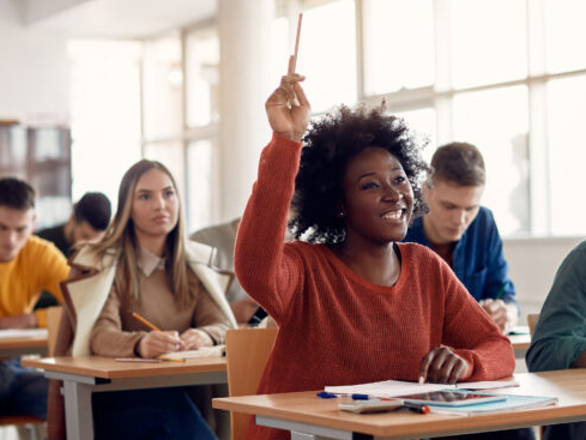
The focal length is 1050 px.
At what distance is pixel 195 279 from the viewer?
378 centimetres

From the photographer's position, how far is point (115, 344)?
3452 mm

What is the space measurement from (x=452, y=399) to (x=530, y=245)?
5.16m

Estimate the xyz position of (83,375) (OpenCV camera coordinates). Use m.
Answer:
(-0.61, 0.45, 3.09)

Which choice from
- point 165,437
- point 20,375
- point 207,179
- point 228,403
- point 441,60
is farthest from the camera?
point 207,179

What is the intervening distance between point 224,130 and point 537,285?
2926 mm

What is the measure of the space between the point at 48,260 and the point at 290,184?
281 cm

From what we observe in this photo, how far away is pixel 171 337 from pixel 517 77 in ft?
15.0

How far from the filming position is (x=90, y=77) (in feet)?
36.5

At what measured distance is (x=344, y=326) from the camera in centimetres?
237

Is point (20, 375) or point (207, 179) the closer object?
point (20, 375)

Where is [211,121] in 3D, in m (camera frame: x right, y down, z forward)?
(-0.80, -0.97, 10.44)

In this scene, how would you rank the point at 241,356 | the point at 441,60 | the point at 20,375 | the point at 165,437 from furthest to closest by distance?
the point at 441,60 > the point at 20,375 > the point at 165,437 > the point at 241,356

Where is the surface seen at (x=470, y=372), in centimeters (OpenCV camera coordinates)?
(40, 34, 235)

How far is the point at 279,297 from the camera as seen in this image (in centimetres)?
230

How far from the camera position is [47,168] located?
33.1 ft

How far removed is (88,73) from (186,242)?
7708 mm

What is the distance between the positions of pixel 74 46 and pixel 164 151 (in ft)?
4.65

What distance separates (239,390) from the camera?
8.81ft

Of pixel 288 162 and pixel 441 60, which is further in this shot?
pixel 441 60

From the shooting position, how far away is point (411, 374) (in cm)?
242

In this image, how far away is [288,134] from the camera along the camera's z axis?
2.27 meters

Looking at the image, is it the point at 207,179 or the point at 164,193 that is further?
the point at 207,179
